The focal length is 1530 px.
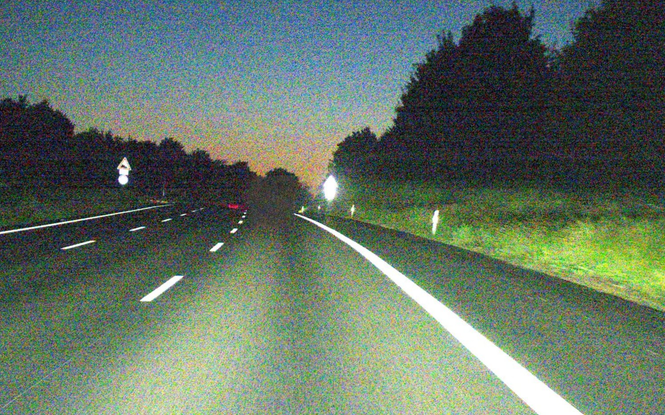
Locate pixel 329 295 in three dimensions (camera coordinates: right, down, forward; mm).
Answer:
(-45, 1273, 22202)

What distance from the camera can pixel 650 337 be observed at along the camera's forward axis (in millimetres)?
16404

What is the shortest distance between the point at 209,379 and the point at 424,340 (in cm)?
404

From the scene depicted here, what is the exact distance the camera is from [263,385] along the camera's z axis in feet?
39.4

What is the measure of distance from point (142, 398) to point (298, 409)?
123cm

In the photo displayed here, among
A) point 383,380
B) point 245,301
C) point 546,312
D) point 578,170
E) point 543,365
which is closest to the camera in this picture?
point 383,380

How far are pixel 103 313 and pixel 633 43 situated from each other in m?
29.9

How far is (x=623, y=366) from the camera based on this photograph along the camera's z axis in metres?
13.6

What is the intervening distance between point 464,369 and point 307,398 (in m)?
2.44

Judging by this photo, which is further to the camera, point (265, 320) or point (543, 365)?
point (265, 320)

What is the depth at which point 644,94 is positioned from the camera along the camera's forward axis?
1786 inches

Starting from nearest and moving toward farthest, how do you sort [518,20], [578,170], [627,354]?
[627,354] → [578,170] → [518,20]

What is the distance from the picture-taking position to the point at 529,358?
46.6 feet

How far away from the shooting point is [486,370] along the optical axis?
13.2 m

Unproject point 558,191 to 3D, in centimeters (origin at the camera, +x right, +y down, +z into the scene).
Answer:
(862, -61, 5858)

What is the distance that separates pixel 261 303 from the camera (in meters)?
20.6

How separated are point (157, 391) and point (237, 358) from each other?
2269 millimetres

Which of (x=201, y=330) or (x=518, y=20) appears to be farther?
(x=518, y=20)

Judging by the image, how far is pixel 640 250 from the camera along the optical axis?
26.6m

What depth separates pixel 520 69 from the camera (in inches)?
3060

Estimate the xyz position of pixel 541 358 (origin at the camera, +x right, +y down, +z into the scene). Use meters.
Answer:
(1.93, 1.39, 14.18)

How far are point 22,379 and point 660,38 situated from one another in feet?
121

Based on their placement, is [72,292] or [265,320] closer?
[265,320]
